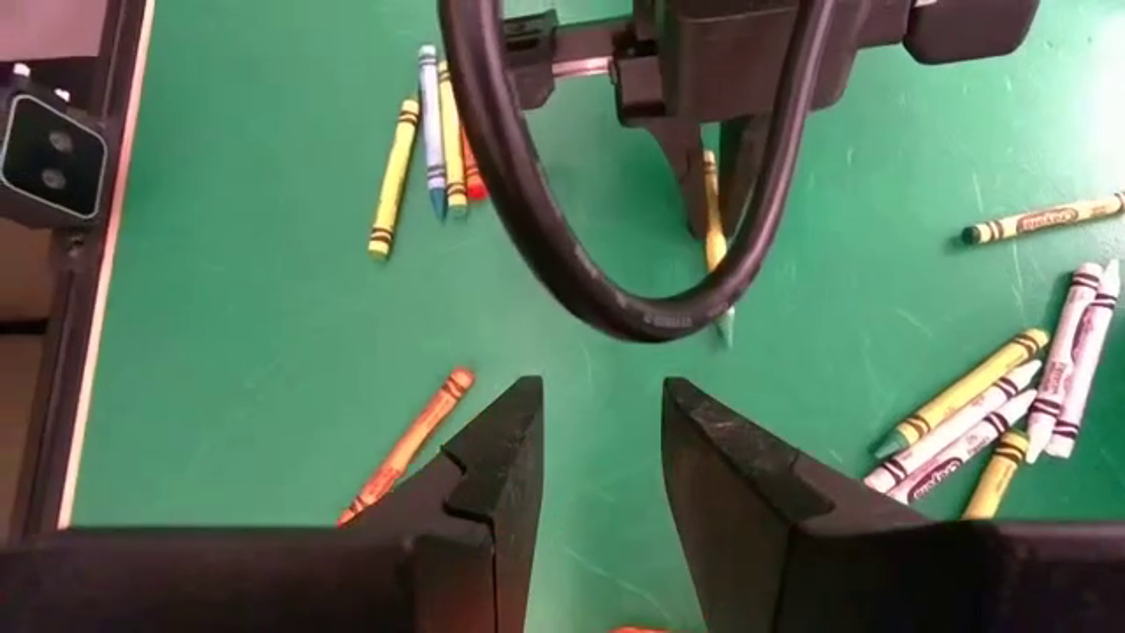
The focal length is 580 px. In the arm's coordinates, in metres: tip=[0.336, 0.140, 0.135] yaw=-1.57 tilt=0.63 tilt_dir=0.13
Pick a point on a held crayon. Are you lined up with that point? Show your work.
Held crayon: at (714, 229)
Spot straight below the gripper: (614, 443)
Offset right in the picture ≈ 0.046 m
Offset up in the picture ≈ 0.093 m
Picture right, in the arm's axes = (cos(yaw), sin(yaw)) = (cos(-1.57), sin(-1.57)) = (0.001, -1.000)
Picture up, in the arm's axes = (-sin(yaw), cos(yaw)) = (1.000, 0.001)
Move = offset right · picture right + offset up · picture up = 0.046 · (0.001, -1.000) + 0.093 · (1.000, 0.001) = (0.093, -0.046) m
Target = tip + move = (0.336, 0.140) + (0.093, -0.046) = (0.429, 0.094) m
Length of the move = √(0.093² + (-0.046)²) = 0.104 m
Lined up (within 0.02 m)? 0.104 ≥ 0.02, so no
